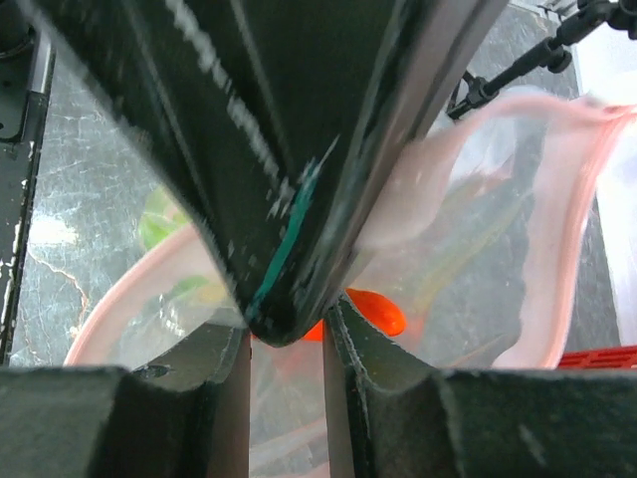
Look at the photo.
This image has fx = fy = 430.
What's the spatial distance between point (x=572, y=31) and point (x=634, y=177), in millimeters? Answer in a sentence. The direct distance between point (x=572, y=31) and point (x=634, y=177) works out to 334 mm.
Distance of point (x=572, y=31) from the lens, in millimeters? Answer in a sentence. The depth of point (x=572, y=31) is 391 mm.
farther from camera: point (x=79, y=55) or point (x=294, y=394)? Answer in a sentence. Of point (x=79, y=55) and point (x=294, y=394), the more distant from the viewpoint is point (x=294, y=394).
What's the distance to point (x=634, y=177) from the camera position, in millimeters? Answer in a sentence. In this image, the depth of point (x=634, y=177) is roughly 625 mm.
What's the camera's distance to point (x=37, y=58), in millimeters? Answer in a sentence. In this image, the depth of point (x=37, y=58) is roughly 369 mm.
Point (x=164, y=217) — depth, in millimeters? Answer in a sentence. The depth of point (x=164, y=217) is 389 mm.
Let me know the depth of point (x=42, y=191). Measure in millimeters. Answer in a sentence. From the lens, point (x=42, y=191) is about 353 mm away.
